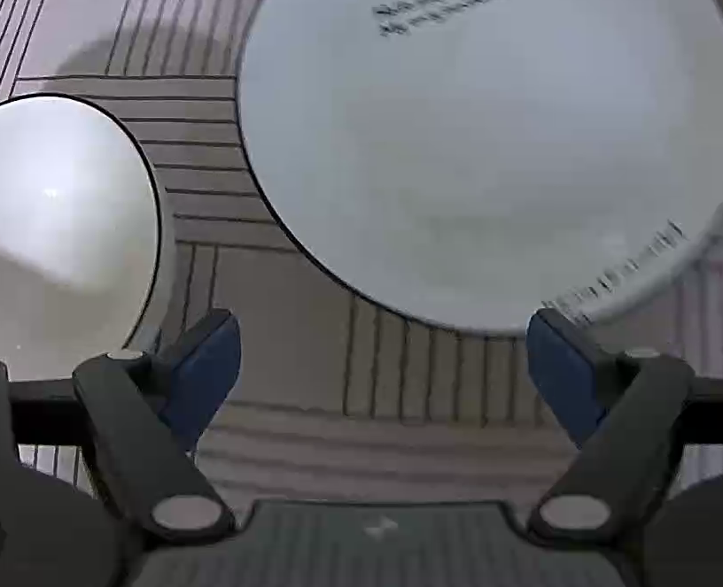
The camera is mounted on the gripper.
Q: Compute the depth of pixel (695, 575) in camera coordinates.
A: Pixel (695, 575) sits about 0.055 metres away.
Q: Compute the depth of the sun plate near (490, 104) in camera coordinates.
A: The sun plate near (490, 104) sits about 0.253 metres away.
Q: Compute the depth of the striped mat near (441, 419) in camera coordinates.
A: The striped mat near (441, 419) sits about 0.243 metres away.
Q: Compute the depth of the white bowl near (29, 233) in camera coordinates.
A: The white bowl near (29, 233) sits about 0.257 metres away.
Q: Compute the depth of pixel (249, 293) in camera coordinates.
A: Pixel (249, 293) sits about 0.259 metres away.
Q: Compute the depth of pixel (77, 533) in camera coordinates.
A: Pixel (77, 533) sits about 0.062 metres away.
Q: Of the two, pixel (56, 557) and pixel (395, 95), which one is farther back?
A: Pixel (395, 95) lies farther out.
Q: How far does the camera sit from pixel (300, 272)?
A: Close to 0.261 metres.
